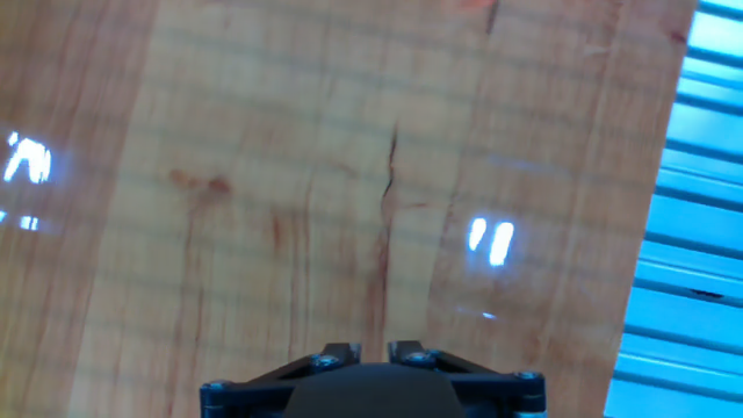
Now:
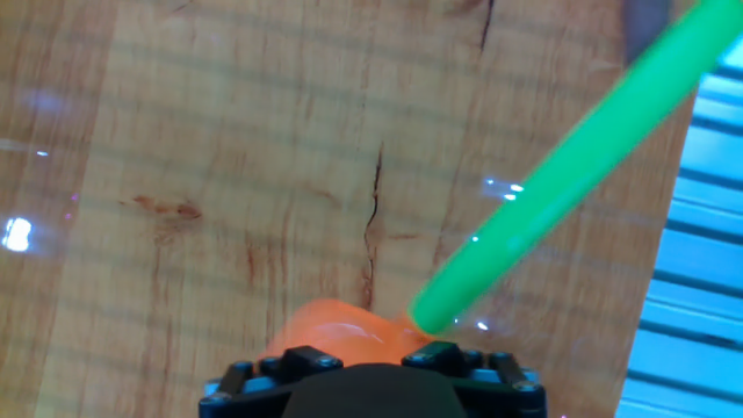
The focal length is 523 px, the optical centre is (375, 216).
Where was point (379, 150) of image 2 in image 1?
[394, 126]
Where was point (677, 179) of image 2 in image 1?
[665, 151]
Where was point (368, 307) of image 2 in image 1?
[385, 271]
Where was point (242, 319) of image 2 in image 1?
[269, 284]
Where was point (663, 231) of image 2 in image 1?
[654, 197]
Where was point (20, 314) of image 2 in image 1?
[59, 282]
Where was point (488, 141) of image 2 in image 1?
[494, 117]
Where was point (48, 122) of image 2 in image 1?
[89, 103]
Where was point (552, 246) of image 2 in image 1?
[553, 213]
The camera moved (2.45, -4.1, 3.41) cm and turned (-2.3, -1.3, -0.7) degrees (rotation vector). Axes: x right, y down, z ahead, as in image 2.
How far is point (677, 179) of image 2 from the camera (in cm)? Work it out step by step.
Same point in image 1: (665, 151)
Lens distortion: small
With the camera's turn undone = (665, 151) rotated by (2.3, 1.3, 0.7) degrees = (683, 132)
Shift in y = 132 - 179 = -47 px
Pixels from centre = 132 - 216 = -84 px
Depth = (focal length * move down - pixels from centre * move ahead) / shift = (523 * (-4.1) - (-84) * 3.41) / (-47) = (-2144.3 - (-286.44)) / (-47) = -1857.86 / (-47) = 39.5 cm
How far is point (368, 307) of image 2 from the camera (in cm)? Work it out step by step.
Same point in image 1: (385, 271)
Lens distortion: small
With the camera's turn undone = (385, 271) rotated by (2.3, 1.3, 0.7) degrees = (396, 250)
Shift in y = 250 - 307 = -57 px
Pixels from centre = 250 - 216 = 34 px
Depth = (focal length * move down - pixels from centre * move ahead) / shift = (523 * (-4.1) - 34 * 3.41) / (-57) = (-2144.3 - 115.94) / (-57) = -2260.24 / (-57) = 39.7 cm
